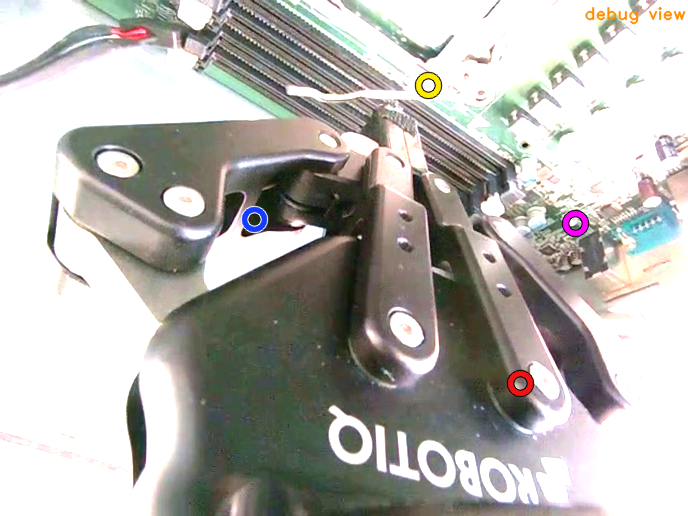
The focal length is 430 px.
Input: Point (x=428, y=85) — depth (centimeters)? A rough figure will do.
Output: 17 centimetres
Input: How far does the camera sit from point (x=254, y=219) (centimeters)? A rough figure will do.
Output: 10 centimetres
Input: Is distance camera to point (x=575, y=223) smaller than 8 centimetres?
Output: No
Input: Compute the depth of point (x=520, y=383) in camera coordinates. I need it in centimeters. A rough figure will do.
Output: 6 centimetres
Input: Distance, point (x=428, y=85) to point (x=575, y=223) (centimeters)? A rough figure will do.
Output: 10 centimetres
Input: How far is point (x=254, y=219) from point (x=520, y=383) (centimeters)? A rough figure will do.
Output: 7 centimetres
